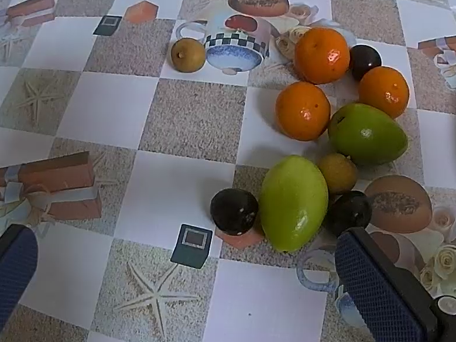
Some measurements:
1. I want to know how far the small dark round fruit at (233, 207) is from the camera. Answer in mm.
194 mm.
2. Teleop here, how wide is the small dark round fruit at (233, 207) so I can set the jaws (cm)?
2.7 cm.
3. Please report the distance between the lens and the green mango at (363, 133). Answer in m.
0.193 m.
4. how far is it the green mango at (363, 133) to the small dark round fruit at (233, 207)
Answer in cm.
8.8 cm.
